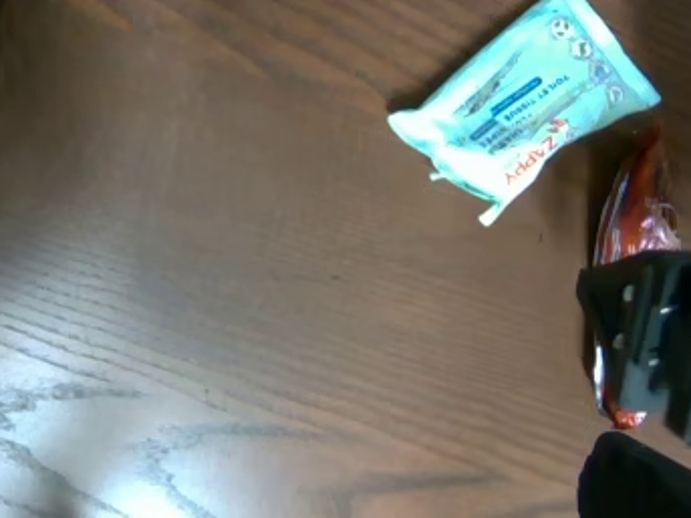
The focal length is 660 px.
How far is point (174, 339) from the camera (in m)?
0.354
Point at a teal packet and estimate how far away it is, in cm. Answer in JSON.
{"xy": [550, 83], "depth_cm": 33.8}
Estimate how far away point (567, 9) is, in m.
0.349
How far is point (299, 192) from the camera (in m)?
0.355
